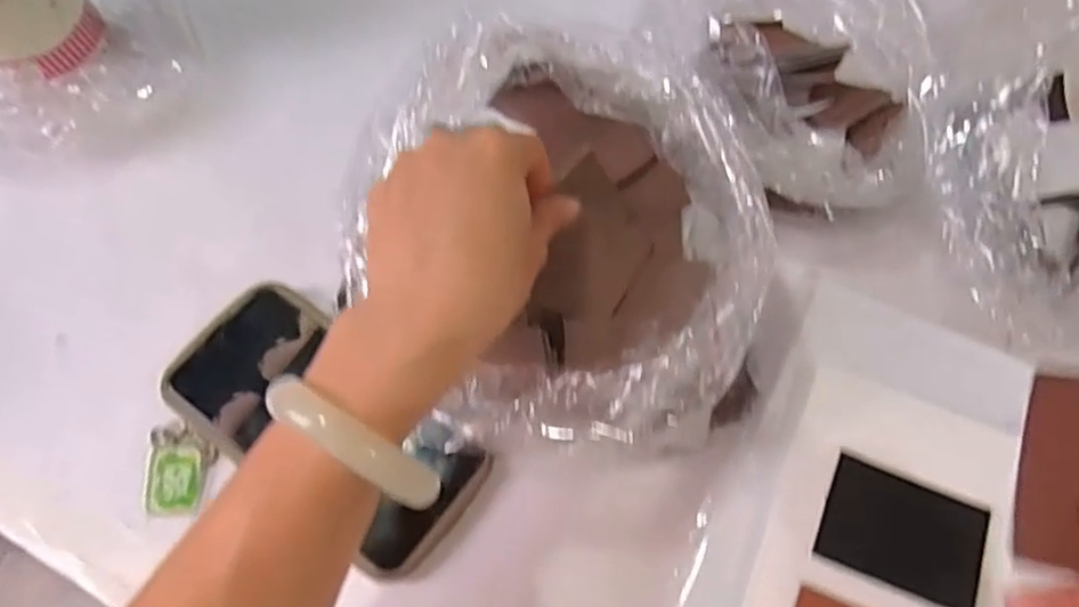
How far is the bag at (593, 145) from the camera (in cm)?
35.8
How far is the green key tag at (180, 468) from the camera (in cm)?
38.1
